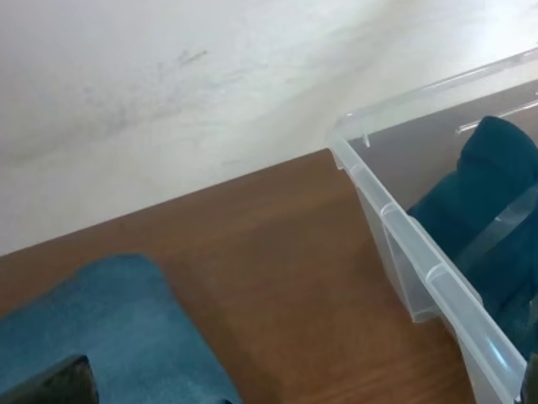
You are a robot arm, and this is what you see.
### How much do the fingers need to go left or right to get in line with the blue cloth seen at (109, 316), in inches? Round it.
6 inches left.

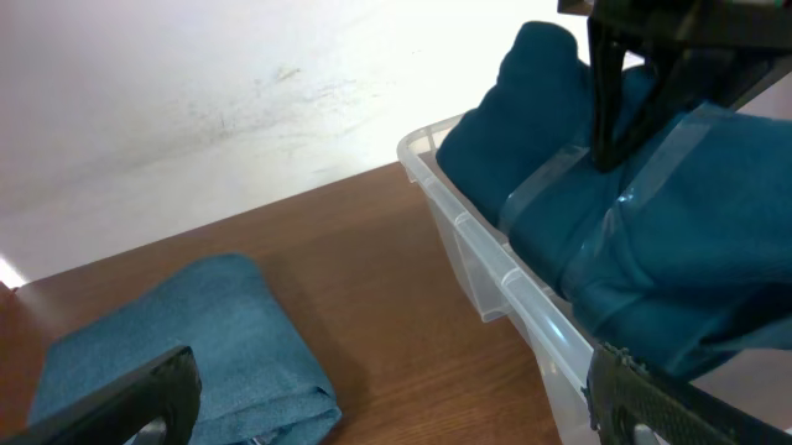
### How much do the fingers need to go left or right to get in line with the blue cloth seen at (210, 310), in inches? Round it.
6 inches left.

